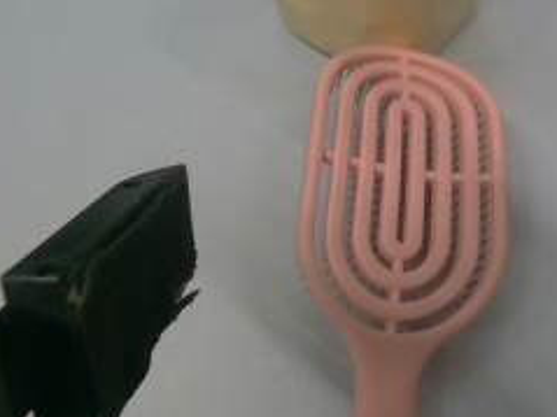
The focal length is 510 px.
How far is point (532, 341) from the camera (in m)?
0.184
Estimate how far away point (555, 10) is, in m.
0.262
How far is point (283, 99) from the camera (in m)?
0.242
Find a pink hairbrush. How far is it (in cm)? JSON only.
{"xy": [402, 217], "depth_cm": 18.0}
